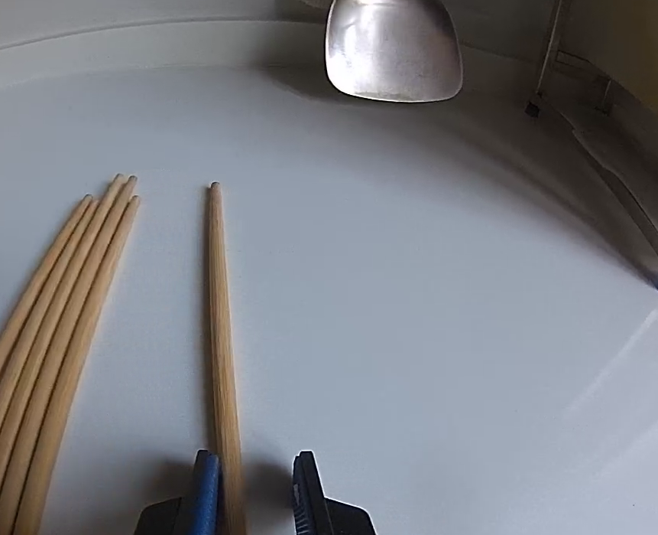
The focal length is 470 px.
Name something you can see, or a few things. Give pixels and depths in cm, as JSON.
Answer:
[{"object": "white counter", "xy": [481, 376], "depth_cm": 16.0}]

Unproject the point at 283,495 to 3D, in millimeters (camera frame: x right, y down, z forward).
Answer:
(-11, 62, 119)

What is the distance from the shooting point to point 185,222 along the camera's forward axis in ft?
0.661

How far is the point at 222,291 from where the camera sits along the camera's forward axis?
6.68 inches

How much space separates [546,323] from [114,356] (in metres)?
0.171

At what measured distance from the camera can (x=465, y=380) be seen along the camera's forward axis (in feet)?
0.518

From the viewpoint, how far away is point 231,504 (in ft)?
0.371

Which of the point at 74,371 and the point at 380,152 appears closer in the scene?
the point at 74,371

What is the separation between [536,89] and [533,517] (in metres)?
0.349

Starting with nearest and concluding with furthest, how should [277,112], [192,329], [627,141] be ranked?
[192,329], [277,112], [627,141]

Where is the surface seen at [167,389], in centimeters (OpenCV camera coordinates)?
(-5.1, 3.8, 13.9)

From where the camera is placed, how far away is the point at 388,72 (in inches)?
11.83

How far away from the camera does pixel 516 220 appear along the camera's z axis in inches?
9.43

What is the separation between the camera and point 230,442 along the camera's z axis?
0.126 meters

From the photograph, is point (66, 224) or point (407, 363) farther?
point (66, 224)

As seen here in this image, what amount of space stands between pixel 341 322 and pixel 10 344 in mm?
121

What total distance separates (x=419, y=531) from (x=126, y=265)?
0.146 m

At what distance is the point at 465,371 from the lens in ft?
0.526
